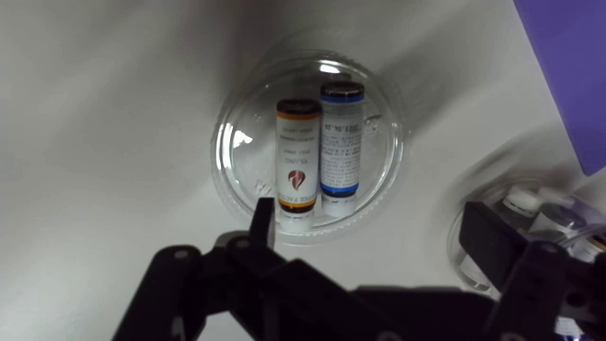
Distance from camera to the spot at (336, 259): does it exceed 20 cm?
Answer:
yes
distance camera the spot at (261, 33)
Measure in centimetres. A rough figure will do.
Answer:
The spot at (261, 33) sits about 19 cm away.
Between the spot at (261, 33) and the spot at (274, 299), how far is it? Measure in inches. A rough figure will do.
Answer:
I get 6 in.
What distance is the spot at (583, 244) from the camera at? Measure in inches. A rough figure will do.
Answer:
Estimated at 8 in.
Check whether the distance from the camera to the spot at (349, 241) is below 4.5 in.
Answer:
no
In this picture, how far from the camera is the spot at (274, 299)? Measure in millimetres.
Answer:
It's roughly 92 mm from the lens.
